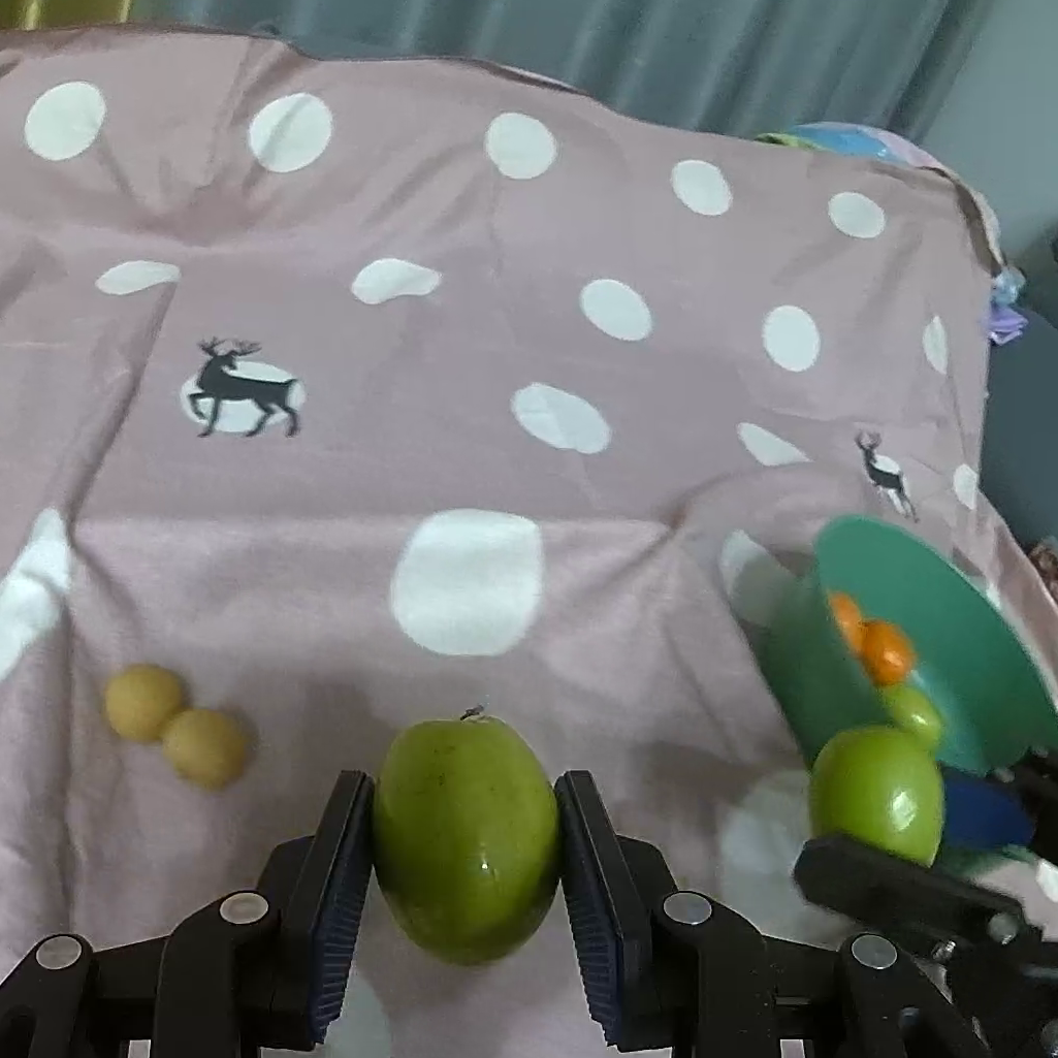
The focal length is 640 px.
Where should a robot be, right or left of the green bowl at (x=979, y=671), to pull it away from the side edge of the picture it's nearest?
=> left
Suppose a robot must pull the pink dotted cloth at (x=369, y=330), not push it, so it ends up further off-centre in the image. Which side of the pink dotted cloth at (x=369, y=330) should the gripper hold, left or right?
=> left
